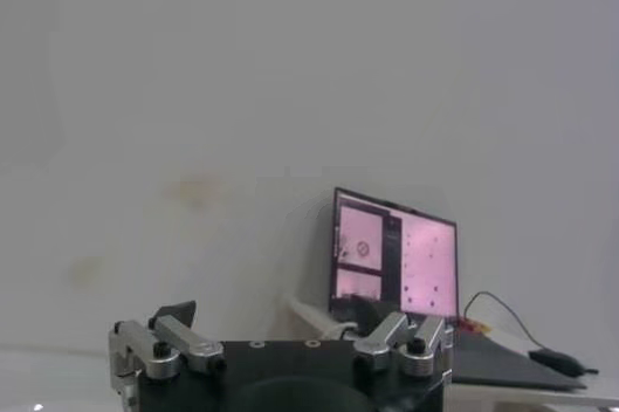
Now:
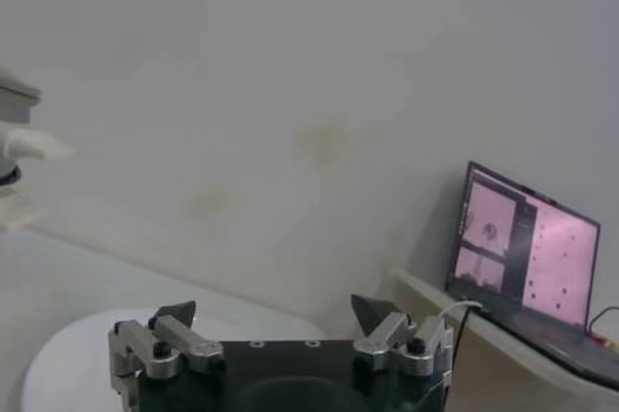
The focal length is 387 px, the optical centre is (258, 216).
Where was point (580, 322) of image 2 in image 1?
[453, 313]
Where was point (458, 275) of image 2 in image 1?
[339, 296]
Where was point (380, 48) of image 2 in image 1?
[235, 94]
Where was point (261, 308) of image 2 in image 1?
hidden
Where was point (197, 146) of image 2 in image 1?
[62, 214]
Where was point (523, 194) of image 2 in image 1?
[387, 209]
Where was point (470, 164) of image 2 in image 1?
[336, 190]
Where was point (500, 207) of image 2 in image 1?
[368, 225]
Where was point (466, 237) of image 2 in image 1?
[341, 258]
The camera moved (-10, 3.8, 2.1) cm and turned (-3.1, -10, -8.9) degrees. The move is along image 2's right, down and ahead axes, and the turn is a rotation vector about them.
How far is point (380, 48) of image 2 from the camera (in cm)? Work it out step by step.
Match in image 1: (235, 94)
Lens distortion: small
Corrected for the turn = (235, 94) rotated by (3.1, 10, 8.9) degrees = (324, 72)
Disparity in x = 324 - 380 = -56 px
Pixels from centre = 324 - 258 = 66 px
Depth = (focal length × move right - pixels from centre × move ahead) / disparity = (387 × (-10) - 66 × 2.1) / (-56) = (-3870 - 138.6) / (-56) = -4008.6 / (-56) = 71.6 cm
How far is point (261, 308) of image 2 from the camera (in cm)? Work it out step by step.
Match in image 1: hidden, so can't triangulate
Depth ≈ 70.4 cm
